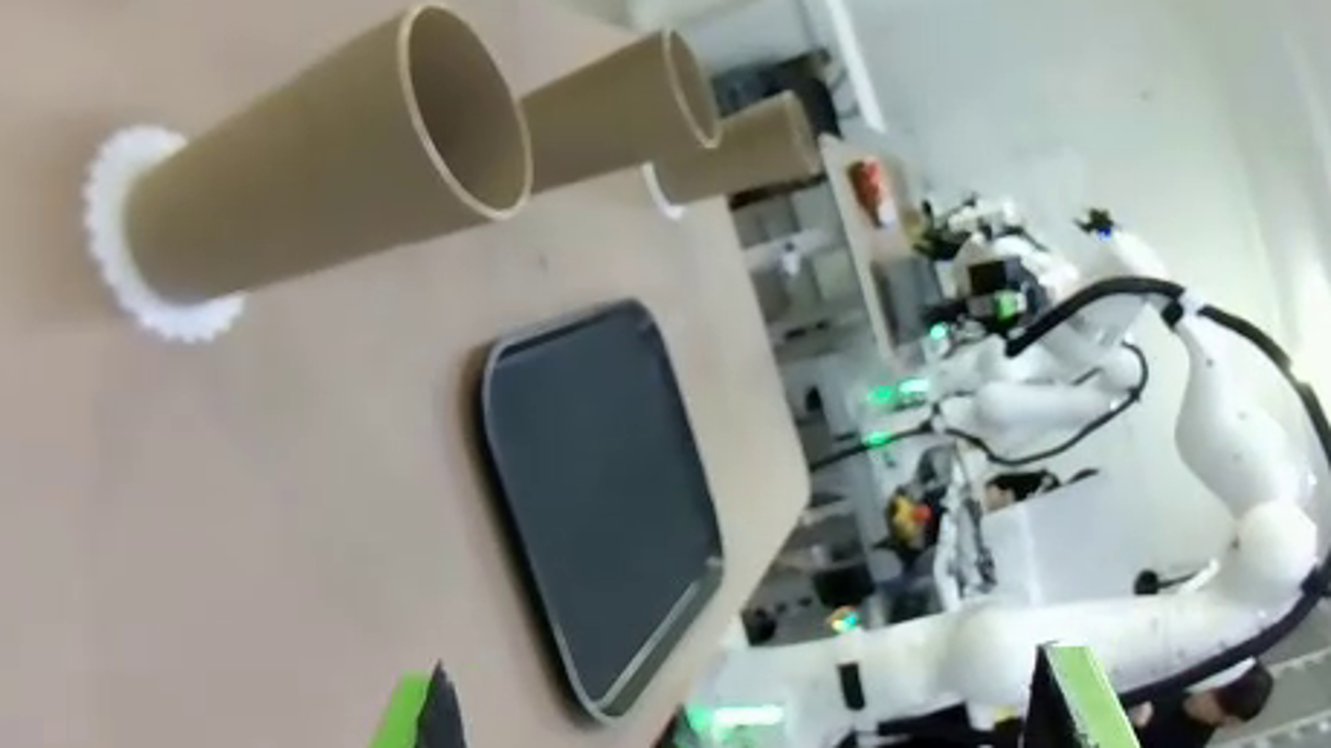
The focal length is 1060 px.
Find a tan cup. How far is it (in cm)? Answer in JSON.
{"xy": [390, 146], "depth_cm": 34.3}
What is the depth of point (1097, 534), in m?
2.562
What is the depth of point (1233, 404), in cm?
110.1
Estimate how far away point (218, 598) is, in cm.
39.7
